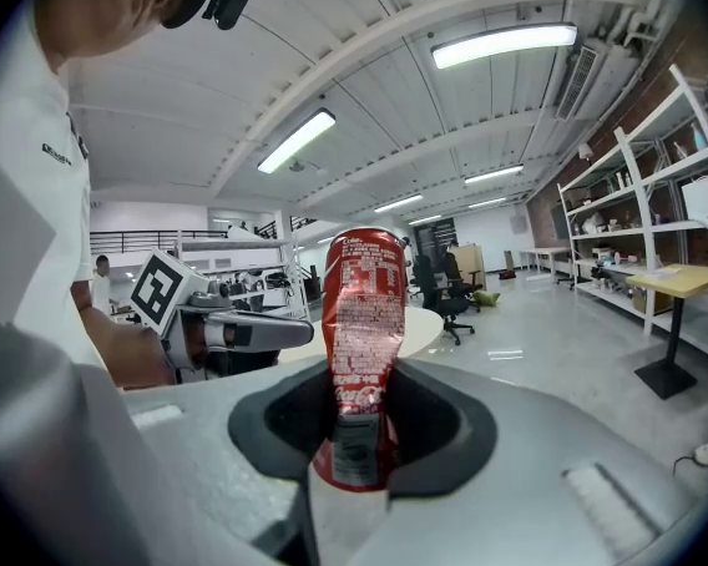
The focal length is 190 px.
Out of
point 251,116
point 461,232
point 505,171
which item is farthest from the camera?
point 461,232

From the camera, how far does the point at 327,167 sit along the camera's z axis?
2707 mm

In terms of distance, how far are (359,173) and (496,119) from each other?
2.283 m

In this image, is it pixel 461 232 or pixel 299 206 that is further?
pixel 461 232

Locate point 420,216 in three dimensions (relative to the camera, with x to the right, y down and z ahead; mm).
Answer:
(1851, -1846, 4828)

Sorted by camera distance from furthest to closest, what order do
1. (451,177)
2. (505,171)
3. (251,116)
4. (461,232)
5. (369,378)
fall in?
1. (461,232)
2. (451,177)
3. (505,171)
4. (251,116)
5. (369,378)

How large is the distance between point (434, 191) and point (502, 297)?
2.937m

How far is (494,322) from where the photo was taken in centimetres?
227.0

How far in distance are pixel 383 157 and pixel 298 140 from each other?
63.83 inches

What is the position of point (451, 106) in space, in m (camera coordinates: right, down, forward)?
(1.123, -2.046, 1.481)

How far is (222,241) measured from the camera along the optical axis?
7.692ft

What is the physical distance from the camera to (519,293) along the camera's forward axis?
3072 mm

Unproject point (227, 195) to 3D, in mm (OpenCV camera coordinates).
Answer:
(-2203, -1460, 2720)

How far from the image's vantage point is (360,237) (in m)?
0.105

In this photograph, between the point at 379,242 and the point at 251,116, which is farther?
the point at 251,116

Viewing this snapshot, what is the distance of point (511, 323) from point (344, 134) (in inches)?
130.93

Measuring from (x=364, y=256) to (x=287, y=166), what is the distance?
3.089 metres

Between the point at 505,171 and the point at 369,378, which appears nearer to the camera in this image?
the point at 369,378

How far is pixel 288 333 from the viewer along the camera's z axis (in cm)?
17.3

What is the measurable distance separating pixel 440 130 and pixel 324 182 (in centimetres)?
215.6

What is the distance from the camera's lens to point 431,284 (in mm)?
2283

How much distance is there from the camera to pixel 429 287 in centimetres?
226.0

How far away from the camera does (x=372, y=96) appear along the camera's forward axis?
4.521 feet
